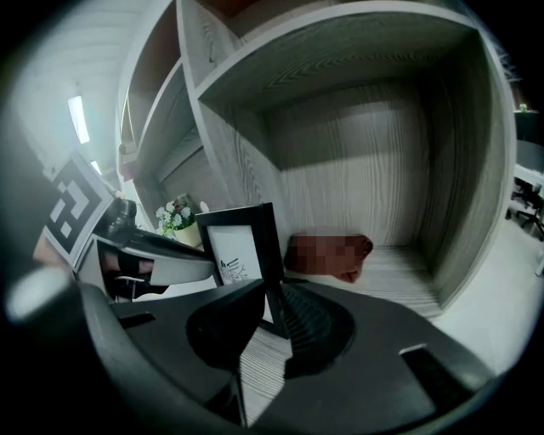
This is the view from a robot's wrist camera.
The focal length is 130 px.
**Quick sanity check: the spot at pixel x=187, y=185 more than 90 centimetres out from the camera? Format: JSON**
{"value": false}

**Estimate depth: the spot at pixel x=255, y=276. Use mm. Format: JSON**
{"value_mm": 119}

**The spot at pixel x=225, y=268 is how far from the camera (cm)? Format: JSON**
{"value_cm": 13.6}

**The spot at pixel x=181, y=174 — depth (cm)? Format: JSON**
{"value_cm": 38.9}

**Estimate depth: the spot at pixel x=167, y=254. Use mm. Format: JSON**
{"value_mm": 97}

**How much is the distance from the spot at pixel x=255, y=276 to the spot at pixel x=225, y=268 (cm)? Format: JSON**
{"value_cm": 4.0}

